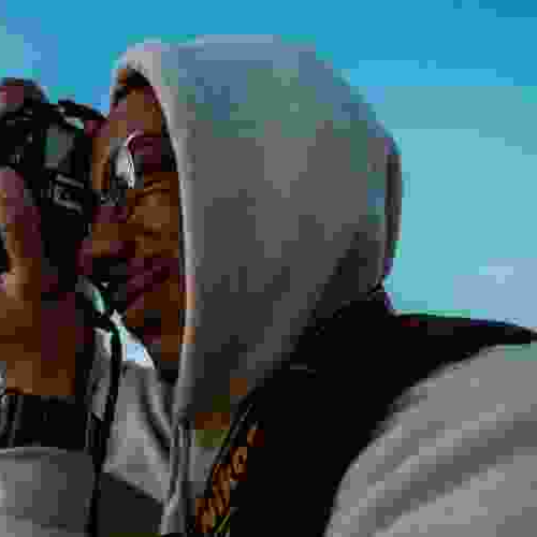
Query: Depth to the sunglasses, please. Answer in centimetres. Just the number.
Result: 89.0
